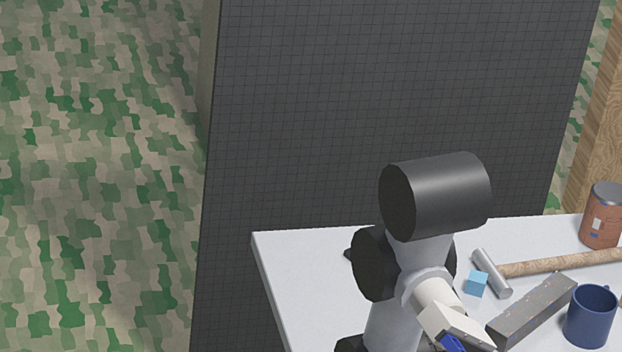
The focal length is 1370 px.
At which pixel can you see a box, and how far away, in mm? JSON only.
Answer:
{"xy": [530, 311], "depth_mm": 2251}

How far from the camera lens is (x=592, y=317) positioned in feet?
7.25

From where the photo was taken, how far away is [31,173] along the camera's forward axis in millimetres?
3678

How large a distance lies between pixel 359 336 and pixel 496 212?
1084 mm

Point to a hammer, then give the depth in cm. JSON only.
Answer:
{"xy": [538, 266], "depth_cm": 237.9}

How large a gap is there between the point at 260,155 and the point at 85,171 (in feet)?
3.64

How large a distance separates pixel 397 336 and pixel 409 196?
0.26m

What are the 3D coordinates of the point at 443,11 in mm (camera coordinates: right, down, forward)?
(255, -317, 2633)

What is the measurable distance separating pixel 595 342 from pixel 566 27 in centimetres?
75.1

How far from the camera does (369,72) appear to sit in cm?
267.6

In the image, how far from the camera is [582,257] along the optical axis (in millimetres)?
2410

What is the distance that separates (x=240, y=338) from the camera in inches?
118.68

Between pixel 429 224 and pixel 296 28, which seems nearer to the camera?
pixel 429 224

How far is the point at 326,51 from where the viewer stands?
2623 millimetres

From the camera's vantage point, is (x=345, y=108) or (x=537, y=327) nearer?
(x=537, y=327)

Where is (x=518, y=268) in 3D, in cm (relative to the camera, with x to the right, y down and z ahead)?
(35.8, 15.9, 236.5)

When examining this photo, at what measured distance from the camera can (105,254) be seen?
135.36 inches

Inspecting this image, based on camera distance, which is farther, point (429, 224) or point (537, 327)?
point (537, 327)

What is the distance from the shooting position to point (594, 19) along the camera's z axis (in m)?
2.73
